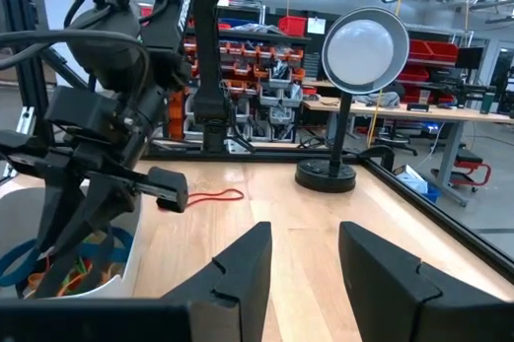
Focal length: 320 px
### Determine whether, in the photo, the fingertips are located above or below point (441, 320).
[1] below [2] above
2

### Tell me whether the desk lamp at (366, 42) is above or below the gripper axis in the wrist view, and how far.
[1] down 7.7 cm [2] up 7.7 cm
2

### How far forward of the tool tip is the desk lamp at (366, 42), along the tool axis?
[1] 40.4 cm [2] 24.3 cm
1

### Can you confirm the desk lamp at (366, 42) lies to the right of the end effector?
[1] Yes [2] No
1

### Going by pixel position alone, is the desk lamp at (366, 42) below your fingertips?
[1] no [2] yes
1

